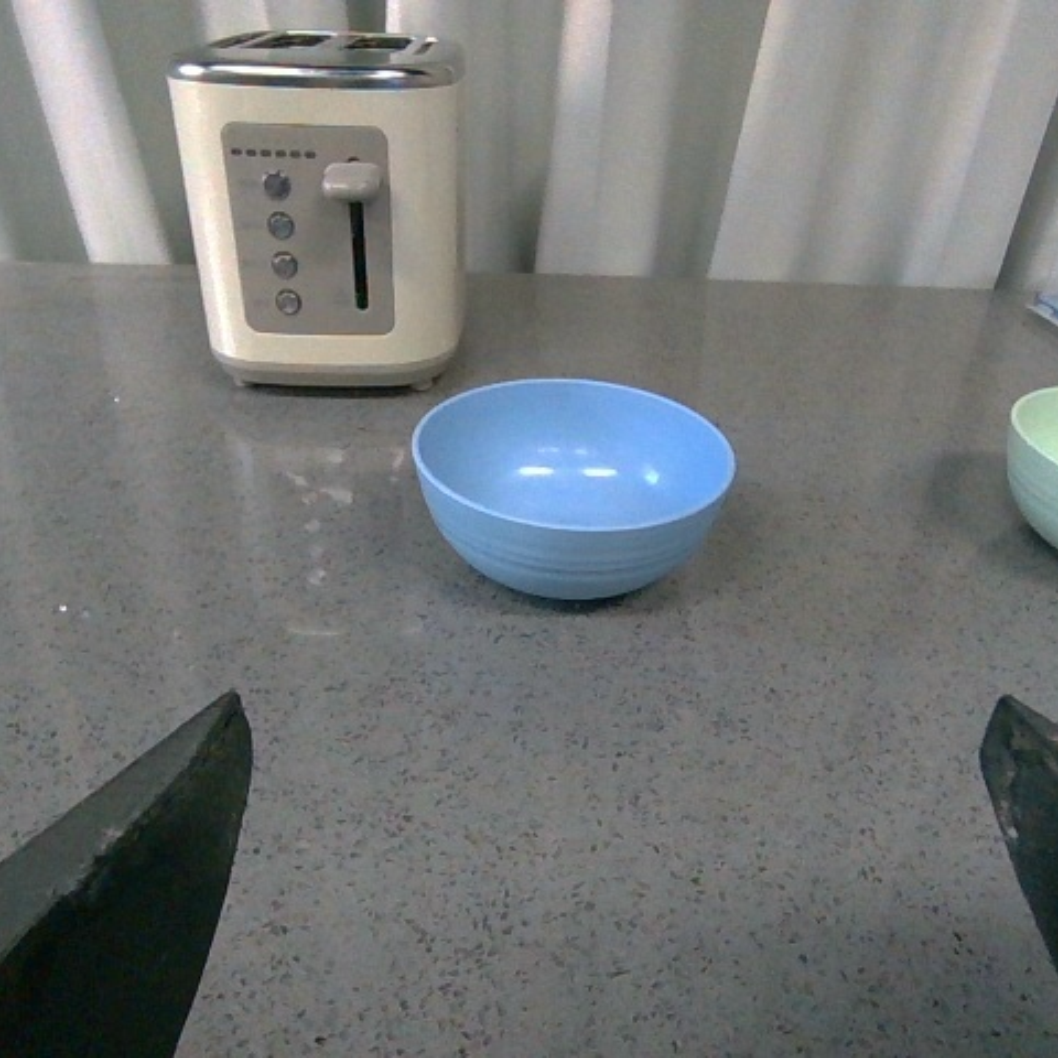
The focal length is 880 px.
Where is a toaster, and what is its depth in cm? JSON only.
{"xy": [318, 137], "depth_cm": 44.6}
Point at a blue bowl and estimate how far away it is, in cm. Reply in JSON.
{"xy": [567, 486], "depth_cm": 43.6}
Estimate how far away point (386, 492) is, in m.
0.447
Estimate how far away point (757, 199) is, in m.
0.743
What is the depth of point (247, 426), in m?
0.505
